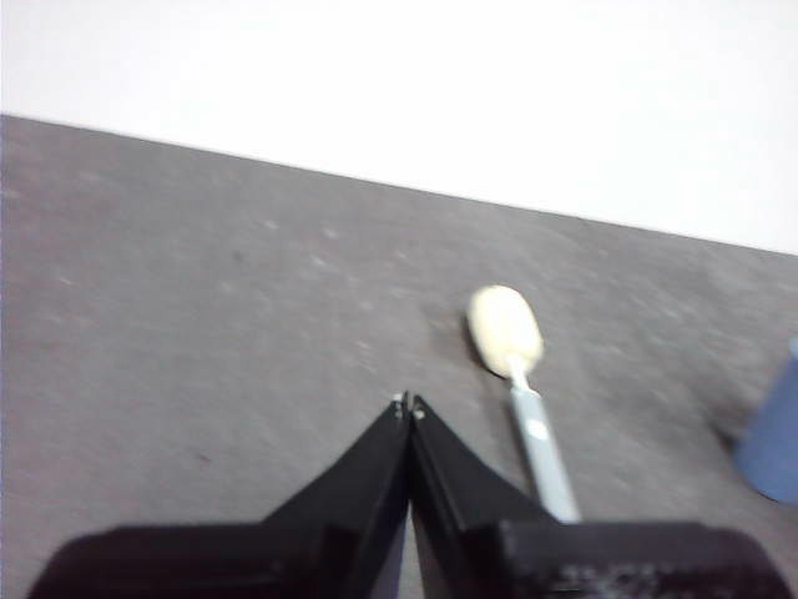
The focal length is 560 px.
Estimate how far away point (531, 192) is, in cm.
84.6
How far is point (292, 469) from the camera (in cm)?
33.9
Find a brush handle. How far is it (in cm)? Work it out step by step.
Position in the image: (536, 431)
Opposite edges: (527, 459), (558, 449)
Size in pixels = sqrt((558 - 527)**2 + (459 - 449)**2) = 33 px
True size ~ 2.3 cm
Distance from the camera = focal length * true size / size in pixels = 560 * 2.3 / 33 = 39.0 cm
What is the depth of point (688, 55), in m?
0.77
